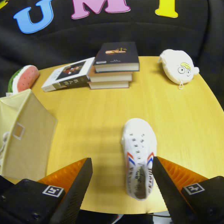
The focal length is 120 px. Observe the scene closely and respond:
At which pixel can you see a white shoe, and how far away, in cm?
(138, 152), 25.8 cm

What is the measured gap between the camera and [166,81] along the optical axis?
47.6cm

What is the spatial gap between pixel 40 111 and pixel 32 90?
1.241 ft

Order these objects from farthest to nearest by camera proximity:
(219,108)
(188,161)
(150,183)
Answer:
(219,108) → (188,161) → (150,183)

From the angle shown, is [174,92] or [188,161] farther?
[174,92]

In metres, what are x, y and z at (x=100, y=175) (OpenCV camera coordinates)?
(-0.035, 0.191, 0.285)

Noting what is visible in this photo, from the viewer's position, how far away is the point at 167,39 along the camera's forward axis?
61.5cm

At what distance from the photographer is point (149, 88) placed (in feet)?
1.523

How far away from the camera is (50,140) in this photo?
375 millimetres

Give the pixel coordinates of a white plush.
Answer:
[179,66]

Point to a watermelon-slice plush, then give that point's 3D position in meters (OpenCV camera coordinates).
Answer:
[24, 78], at (-0.473, -0.202, 0.520)

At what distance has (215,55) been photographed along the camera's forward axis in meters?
0.551

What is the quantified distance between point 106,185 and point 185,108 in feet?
1.220

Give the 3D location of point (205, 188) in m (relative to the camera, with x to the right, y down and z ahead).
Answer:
(0.064, 0.063, 0.052)

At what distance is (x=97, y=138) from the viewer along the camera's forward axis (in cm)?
36.1

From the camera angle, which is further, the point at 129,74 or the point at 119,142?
the point at 129,74

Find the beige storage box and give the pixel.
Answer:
(18,137)

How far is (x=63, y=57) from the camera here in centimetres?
72.6

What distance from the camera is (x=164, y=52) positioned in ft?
1.457

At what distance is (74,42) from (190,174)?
86.3 cm

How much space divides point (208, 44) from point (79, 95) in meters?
0.931
